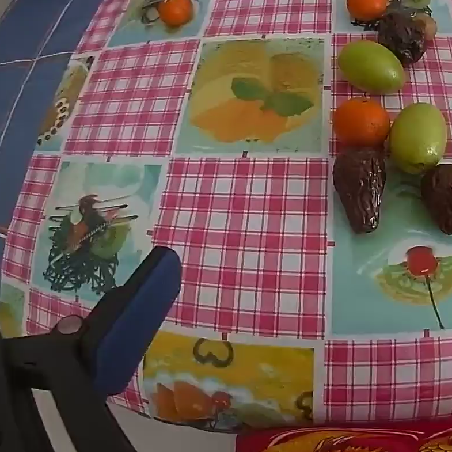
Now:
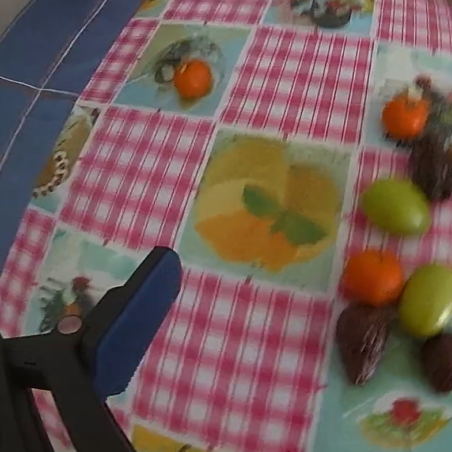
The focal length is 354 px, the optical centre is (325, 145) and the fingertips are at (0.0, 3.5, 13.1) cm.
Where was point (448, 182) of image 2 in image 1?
[413, 39]
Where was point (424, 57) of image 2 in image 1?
out of view
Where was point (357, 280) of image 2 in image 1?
[344, 123]
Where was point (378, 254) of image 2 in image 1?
[360, 99]
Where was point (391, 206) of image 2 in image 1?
[365, 63]
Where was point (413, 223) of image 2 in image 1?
[388, 74]
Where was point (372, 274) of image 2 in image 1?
[356, 111]
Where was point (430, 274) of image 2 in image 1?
[413, 111]
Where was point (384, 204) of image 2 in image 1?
[358, 63]
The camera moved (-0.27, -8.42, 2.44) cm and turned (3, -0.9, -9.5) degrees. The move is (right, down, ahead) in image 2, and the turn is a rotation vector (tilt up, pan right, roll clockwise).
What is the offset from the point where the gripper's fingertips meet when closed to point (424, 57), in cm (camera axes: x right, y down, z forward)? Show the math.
Same point in image 1: out of view, so can't triangulate
Estimated depth ≈ 34.3 cm
Right of the camera ≈ 10.1 cm
Down from the camera ≈ -9.0 cm
Offset = (right, down, depth) - fingertips = (10.1, -9.0, 34.3) - (0.0, 3.5, 13.1) = (10.1, -12.5, 21.2) cm
Would closing now pinch that exact spot? no
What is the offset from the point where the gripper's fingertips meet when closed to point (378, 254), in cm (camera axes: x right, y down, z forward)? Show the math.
Same point in image 1: (360, 99)
Lens distortion: small
With the camera's turn undone = (360, 99) rotated by (-3, 0.9, 9.5) degrees = (371, 124)
Disparity in y = 124 - 254 = -130 px
Pixels from centre = 124 - 145 = -21 px
Depth = (focal length * move down - pixels from centre * move ahead) / disparity = (354 * (-8.42) - (-21) * 2.44) / (-130) = (-2980.68 - (-51.24)) / (-130) = -2929.44 / (-130) = 22.5 cm
Right of the camera ≈ 3.5 cm
Down from the camera ≈ 7.2 cm
Offset = (right, down, depth) - fingertips = (3.5, 7.2, 22.5) - (0.0, 3.5, 13.1) = (3.5, 3.7, 9.4) cm
Would closing now pinch that exact spot? no
